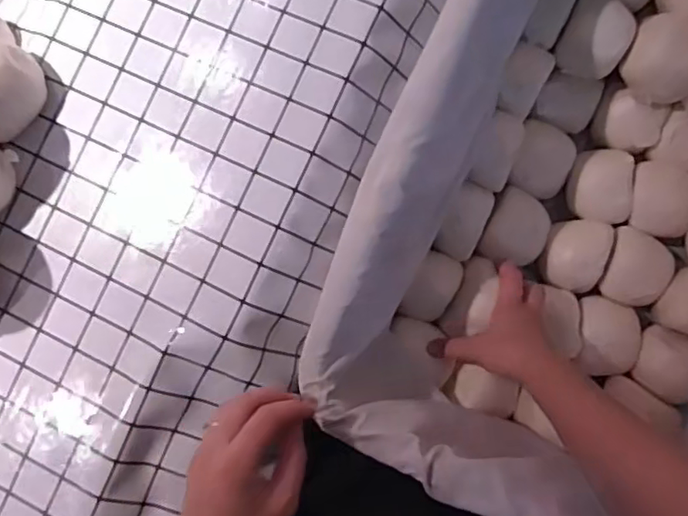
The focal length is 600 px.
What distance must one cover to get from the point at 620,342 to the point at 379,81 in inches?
16.00

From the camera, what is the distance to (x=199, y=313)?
0.54 metres

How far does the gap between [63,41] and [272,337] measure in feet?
1.14

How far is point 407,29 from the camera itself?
552 mm

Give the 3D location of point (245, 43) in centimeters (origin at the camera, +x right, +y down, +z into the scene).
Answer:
(-8.9, -19.6, 54.2)

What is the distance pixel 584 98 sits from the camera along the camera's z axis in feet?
2.30

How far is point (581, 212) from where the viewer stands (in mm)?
712

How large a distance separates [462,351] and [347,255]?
18.3 centimetres

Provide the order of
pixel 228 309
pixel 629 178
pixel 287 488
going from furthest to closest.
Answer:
1. pixel 629 178
2. pixel 228 309
3. pixel 287 488

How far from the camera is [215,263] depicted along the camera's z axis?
0.54 m

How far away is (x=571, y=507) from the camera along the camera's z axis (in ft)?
1.51

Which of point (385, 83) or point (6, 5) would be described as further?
point (6, 5)

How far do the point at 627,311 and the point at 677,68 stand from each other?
0.27m

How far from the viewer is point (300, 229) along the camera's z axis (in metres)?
0.54

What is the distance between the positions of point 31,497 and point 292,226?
35.0 centimetres

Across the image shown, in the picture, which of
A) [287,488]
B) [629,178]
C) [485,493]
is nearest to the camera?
[287,488]

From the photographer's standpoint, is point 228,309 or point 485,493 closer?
point 485,493

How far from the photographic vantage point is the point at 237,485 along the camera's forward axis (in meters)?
0.40

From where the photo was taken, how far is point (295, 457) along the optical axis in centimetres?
42.4

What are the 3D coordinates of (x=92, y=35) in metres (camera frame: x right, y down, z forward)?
(-0.240, -0.214, 0.571)

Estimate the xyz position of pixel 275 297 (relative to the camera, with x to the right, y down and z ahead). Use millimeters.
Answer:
(-62, 35, 547)

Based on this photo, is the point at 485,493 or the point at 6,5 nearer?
the point at 485,493

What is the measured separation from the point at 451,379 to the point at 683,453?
0.27 meters
